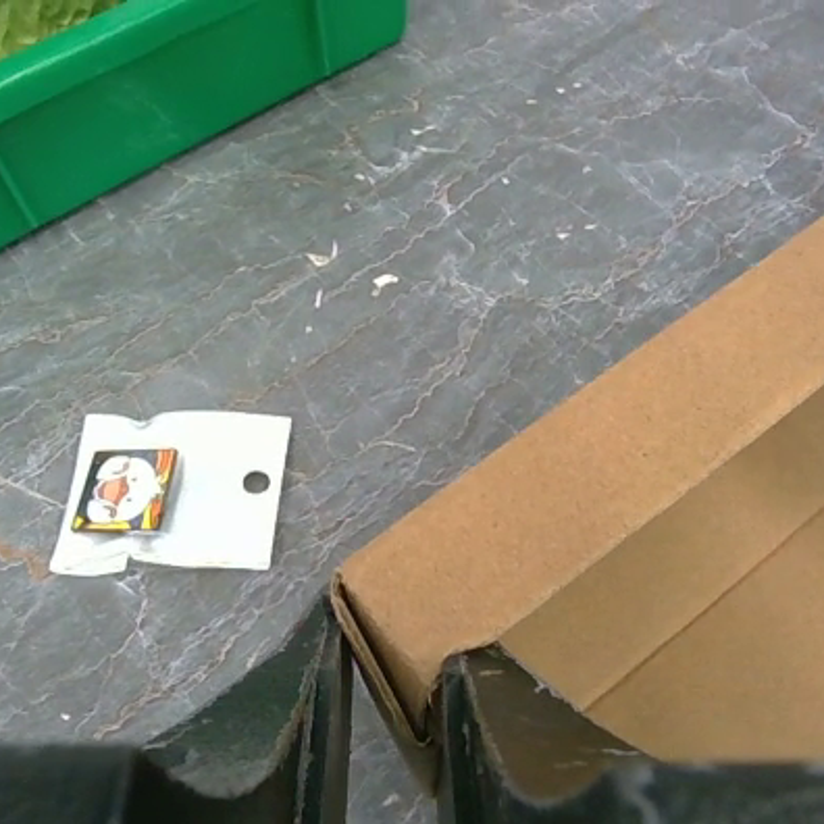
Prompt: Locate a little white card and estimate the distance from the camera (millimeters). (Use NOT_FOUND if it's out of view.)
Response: (175,494), 233 millimeters

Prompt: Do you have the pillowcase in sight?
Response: no

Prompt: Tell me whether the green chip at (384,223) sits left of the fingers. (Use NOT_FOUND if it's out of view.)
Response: NOT_FOUND

